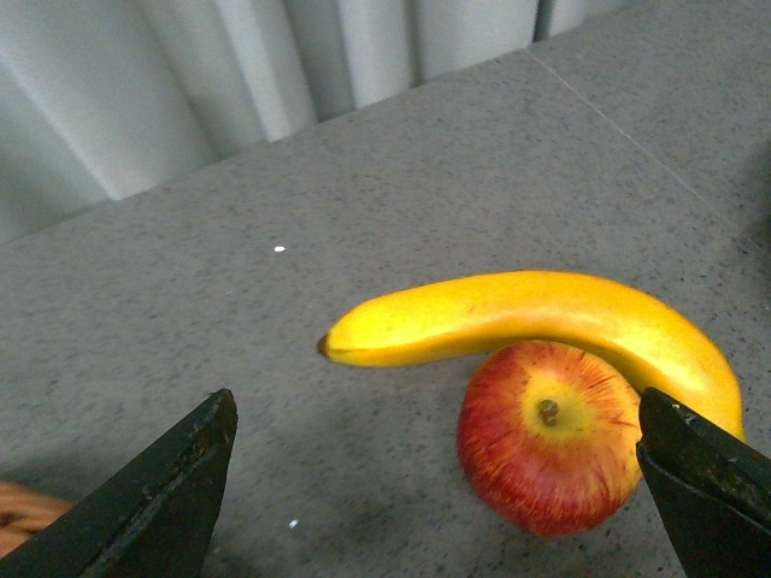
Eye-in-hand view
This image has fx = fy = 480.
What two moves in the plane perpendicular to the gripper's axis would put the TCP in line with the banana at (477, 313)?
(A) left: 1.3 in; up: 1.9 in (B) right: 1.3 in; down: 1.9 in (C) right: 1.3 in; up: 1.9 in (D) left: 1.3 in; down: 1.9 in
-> B
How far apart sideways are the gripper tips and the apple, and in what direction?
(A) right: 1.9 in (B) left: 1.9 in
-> A
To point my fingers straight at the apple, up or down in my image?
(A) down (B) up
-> A
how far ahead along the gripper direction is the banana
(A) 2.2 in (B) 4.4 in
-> B
